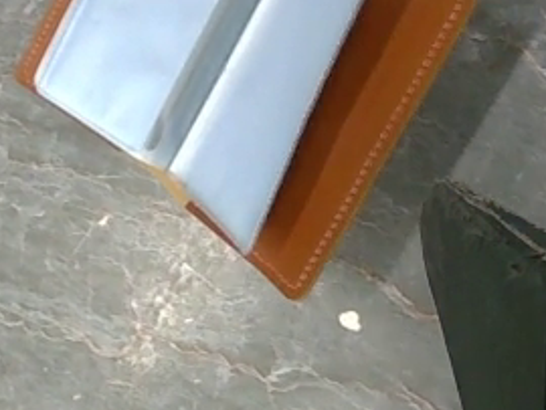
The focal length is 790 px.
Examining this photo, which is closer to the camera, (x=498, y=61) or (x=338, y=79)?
(x=338, y=79)

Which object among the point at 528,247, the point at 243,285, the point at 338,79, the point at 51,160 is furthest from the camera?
the point at 51,160

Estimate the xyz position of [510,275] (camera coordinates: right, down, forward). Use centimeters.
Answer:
(3.2, 0.9, 11.1)

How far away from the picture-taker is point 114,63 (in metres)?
0.28

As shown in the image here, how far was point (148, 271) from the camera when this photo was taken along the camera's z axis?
0.29 meters

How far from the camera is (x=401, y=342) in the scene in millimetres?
267

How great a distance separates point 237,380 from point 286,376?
0.058 ft

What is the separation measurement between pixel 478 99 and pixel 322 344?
3.76 inches

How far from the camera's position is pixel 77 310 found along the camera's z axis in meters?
0.30

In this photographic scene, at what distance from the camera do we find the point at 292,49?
0.801 feet

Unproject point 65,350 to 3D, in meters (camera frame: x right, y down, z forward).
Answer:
(-0.079, 0.055, 0.306)

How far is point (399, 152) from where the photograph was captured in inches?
10.44

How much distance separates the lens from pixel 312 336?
10.86 inches

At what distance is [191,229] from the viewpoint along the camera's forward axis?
11.36 inches

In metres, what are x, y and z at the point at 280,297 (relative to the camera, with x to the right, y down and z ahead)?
(0.002, 0.031, 0.279)

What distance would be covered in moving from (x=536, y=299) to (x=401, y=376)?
0.17m

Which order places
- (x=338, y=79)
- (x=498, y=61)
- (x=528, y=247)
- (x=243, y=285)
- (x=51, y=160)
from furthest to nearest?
(x=51, y=160), (x=243, y=285), (x=498, y=61), (x=338, y=79), (x=528, y=247)

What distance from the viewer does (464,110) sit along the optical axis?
0.26 m

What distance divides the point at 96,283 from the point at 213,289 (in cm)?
4.8

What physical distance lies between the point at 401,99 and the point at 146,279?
0.12 m

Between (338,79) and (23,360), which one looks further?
(23,360)

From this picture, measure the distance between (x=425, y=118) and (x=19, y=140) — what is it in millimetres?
160
